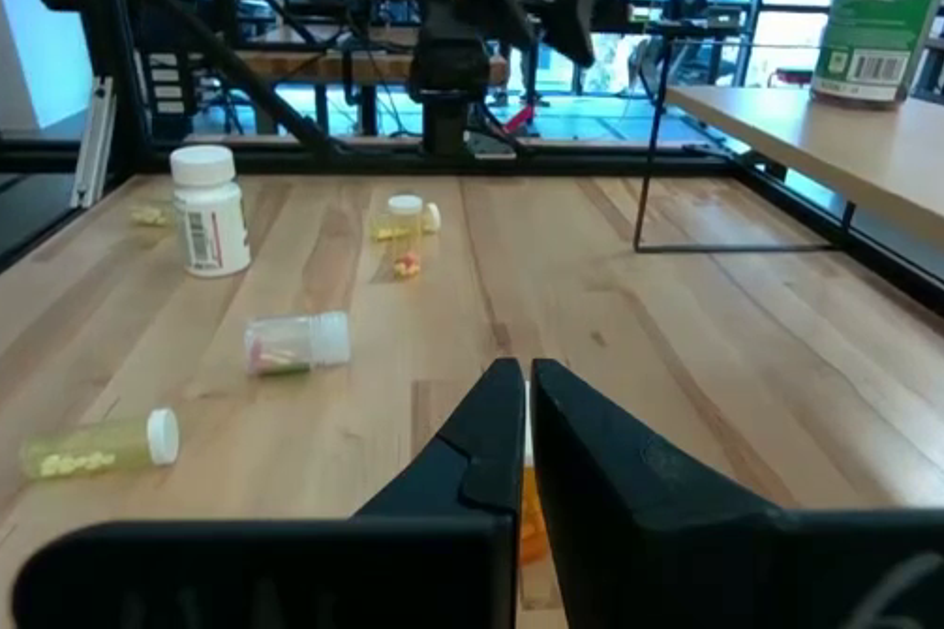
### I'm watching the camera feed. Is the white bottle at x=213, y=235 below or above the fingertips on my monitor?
above

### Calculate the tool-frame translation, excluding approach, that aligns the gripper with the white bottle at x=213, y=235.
left by 9 inches, down by 3 inches

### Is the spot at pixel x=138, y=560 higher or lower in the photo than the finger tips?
lower

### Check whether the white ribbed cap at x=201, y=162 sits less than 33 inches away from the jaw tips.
yes

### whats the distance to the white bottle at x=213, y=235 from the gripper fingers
17 inches

